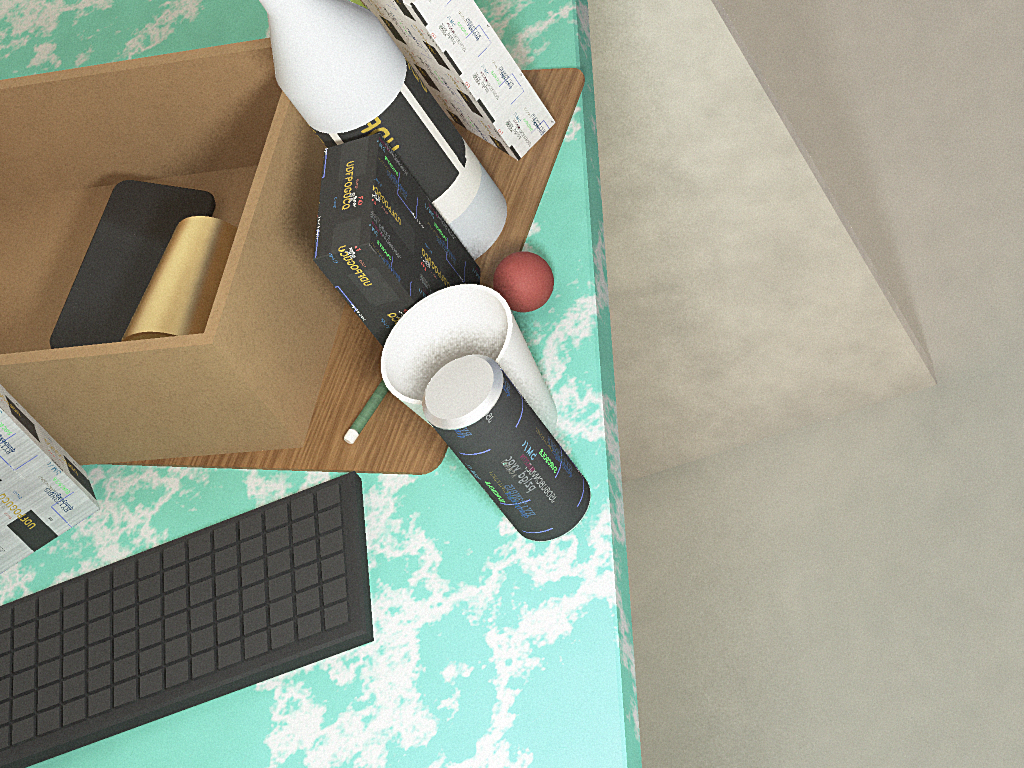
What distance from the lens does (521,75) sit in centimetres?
203.3

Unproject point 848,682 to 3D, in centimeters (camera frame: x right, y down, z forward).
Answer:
(30.6, 27.1, 274.5)

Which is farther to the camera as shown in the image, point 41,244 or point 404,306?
point 41,244

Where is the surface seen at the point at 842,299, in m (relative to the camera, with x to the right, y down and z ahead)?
(0.306, -0.078, 2.796)

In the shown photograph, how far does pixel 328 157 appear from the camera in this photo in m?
1.923

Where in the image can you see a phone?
[124,259]

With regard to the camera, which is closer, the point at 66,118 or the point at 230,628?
the point at 230,628

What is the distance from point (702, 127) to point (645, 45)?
113mm

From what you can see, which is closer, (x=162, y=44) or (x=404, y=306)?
(x=404, y=306)

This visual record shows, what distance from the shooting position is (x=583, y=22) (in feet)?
7.035

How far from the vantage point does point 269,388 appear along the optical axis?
1.968 metres

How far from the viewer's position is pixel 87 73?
213.4cm

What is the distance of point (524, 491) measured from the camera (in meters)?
1.816

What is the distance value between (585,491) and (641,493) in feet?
3.714

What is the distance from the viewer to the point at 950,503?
110.63 inches

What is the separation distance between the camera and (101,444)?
205.2 centimetres

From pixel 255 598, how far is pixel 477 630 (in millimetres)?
160

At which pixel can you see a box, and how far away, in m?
[383, 235], 1.883 m

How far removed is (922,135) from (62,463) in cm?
132.0
